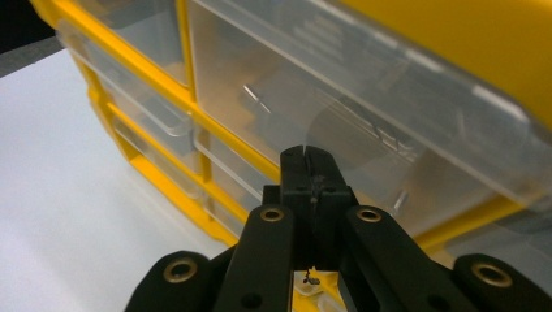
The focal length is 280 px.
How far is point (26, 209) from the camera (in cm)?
31.0
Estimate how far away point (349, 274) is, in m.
0.074
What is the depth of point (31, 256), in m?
0.287
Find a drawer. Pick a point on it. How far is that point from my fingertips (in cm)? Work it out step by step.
Where the fingertips would meet: pixel (297, 172), depth ≈ 11.2 cm
Drawer: pixel (162, 120), depth ≈ 16.5 cm
Forward = object depth - fingertip depth = 16.5 - 11.2 = 5.3 cm
Right of the fingertips ≈ -7.5 cm
Down from the fingertips ≈ -2.7 cm
Straight-line distance = √(forward² + right² + down²) = √(5.3² + (-7.5)² + (-2.7)²) = 9.6 cm
